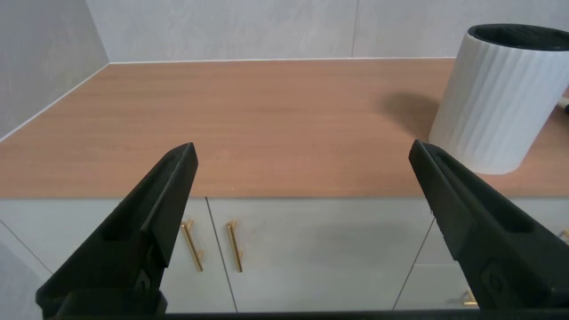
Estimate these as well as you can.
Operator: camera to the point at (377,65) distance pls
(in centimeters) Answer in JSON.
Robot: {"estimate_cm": 86.2}
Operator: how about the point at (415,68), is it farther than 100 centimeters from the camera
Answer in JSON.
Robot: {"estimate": false}
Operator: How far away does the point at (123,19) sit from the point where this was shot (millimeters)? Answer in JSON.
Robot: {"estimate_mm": 850}
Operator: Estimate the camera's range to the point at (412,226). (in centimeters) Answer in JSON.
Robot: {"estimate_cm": 51.0}
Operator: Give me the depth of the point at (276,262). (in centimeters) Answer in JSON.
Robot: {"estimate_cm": 59.6}
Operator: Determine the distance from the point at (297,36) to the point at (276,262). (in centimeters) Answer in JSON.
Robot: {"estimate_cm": 66.4}
